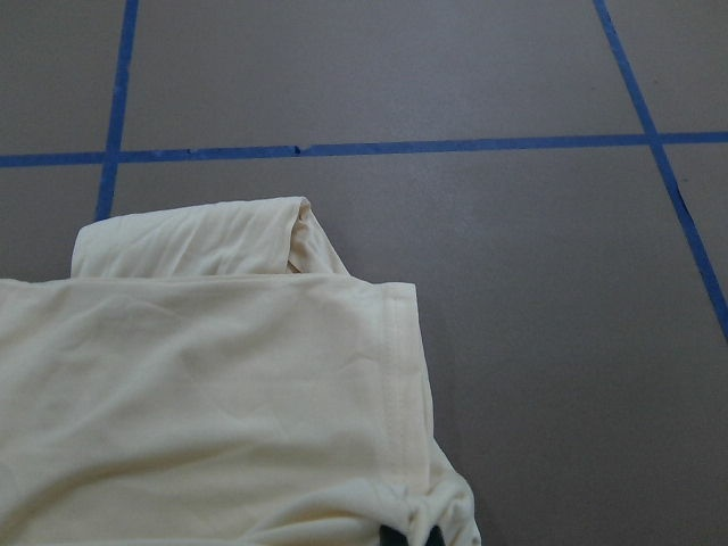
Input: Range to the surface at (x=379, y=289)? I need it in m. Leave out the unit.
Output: 0.308
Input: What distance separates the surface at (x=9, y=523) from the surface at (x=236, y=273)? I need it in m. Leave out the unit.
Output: 0.166
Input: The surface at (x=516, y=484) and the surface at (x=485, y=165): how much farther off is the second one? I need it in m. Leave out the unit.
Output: 0.092
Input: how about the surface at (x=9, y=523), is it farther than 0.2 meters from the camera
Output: yes
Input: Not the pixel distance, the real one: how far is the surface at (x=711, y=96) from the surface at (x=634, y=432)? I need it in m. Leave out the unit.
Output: 0.287
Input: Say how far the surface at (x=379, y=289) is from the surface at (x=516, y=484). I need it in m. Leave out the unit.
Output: 0.130
